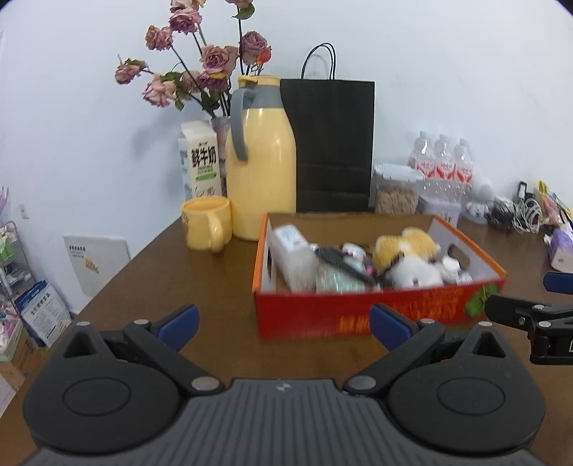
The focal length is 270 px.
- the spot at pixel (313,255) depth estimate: 340 mm
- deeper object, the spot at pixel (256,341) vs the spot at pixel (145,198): The spot at pixel (145,198)
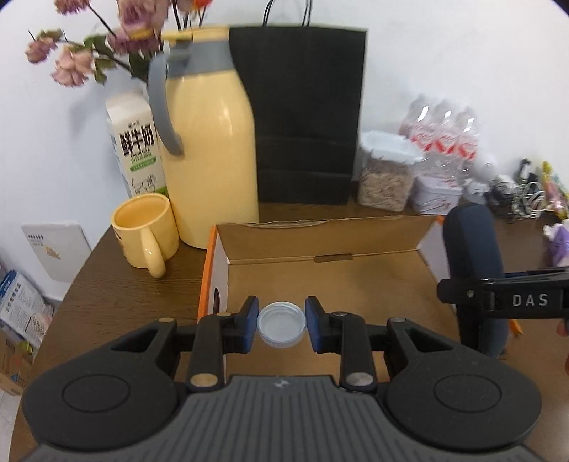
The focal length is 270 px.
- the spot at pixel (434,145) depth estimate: 478 mm
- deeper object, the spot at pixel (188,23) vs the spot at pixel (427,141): The spot at pixel (427,141)
